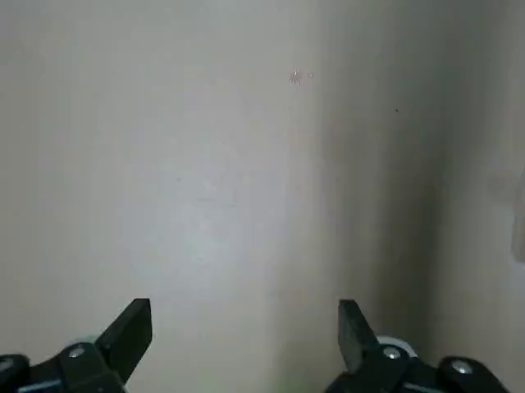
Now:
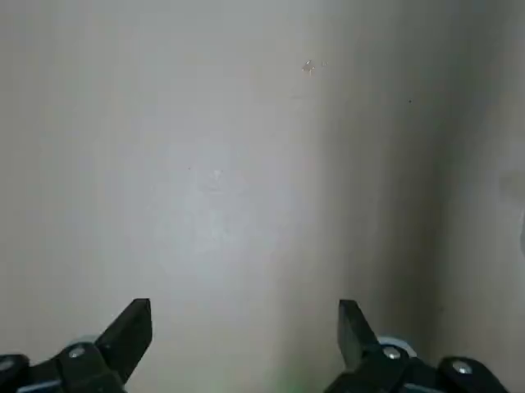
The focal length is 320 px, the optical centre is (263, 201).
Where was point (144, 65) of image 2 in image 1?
[137, 74]
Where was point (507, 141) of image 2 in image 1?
[496, 142]
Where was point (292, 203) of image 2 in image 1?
[285, 208]
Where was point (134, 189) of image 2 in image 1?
[130, 197]
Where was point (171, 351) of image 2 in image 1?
[169, 357]
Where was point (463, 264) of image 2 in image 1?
[457, 265]
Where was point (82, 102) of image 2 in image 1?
[76, 113]
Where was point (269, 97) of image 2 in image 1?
[260, 103]
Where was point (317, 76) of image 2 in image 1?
[306, 82]
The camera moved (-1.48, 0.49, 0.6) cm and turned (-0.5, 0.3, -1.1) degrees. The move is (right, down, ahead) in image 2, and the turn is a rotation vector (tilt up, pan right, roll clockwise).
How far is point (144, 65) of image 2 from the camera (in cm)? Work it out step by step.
Match in image 1: (137, 74)
Lens distortion: small
Without the rotation = (137, 74) rotated by (0.5, -0.3, 1.1) degrees = (137, 68)
Disparity in x = 137 - 144 = -7 px, too small to triangulate
Depth by eye ≈ 53.8 cm
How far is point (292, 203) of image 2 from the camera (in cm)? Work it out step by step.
Match in image 1: (285, 208)
Lens distortion: small
Without the rotation = (285, 208) rotated by (0.5, -0.3, 1.1) degrees = (283, 206)
Disparity in x = 283 - 292 = -9 px, too small to triangulate
Depth by eye ≈ 57.7 cm
